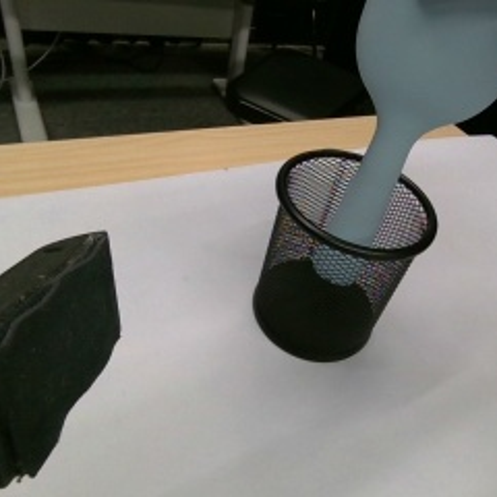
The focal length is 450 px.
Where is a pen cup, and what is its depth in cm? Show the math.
Pixel: (330, 278)
Endpoints: (275, 219), (390, 293)
Size in pixels = √((390 - 275)² + (293 - 219)²) = 137 px
Physical size ≈ 7.4 cm
Distance = focal length · physical size / size in pixels = 450 · 7.4 / 137 = 24.3 cm
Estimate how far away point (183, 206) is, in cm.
35.3
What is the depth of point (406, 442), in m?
0.25
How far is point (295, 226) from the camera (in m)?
0.22
